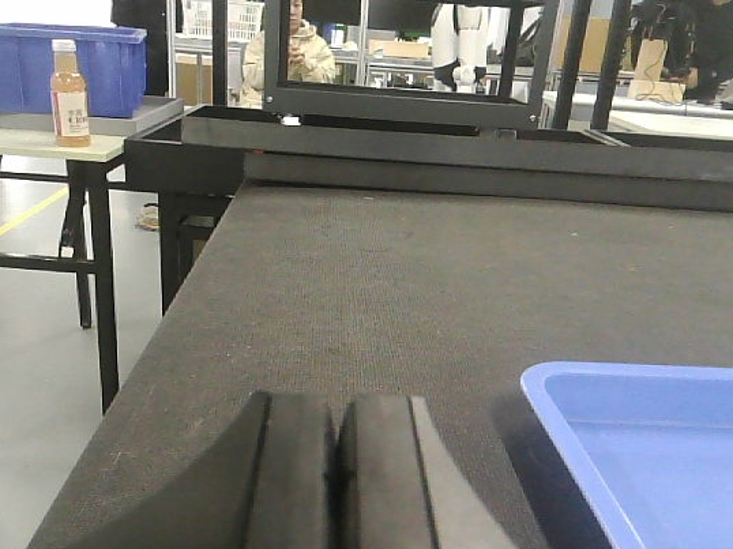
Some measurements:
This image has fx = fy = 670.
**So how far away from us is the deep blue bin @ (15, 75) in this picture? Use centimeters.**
130.0 cm.

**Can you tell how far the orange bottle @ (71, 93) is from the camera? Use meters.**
1.195 m.

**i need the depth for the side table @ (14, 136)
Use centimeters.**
125.6 cm.

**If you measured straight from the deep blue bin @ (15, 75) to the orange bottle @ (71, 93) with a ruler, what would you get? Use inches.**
7.5 in.

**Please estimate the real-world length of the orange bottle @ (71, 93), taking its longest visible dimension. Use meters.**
0.180 m.

